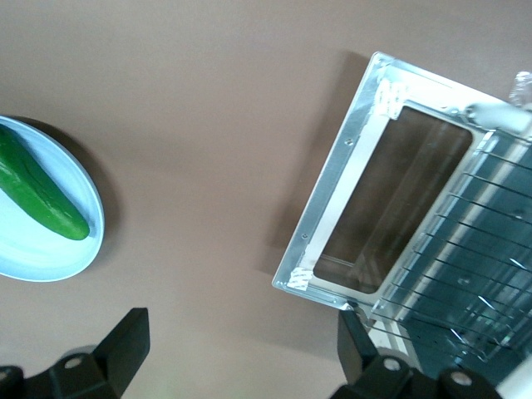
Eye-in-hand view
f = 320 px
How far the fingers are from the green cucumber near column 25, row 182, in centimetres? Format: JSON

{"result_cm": 33.5}

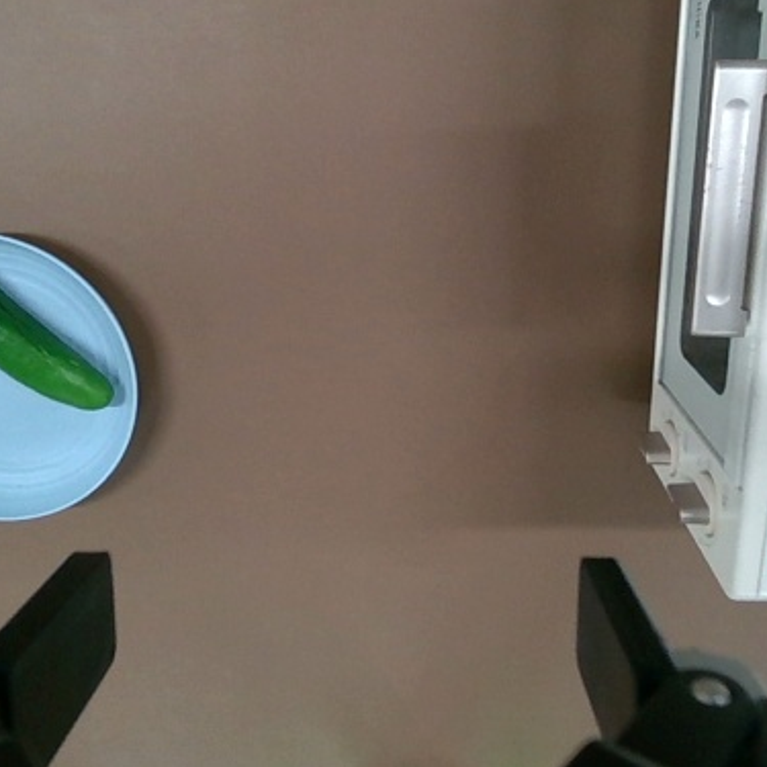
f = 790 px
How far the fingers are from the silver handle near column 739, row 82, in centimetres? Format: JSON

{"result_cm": 30.4}

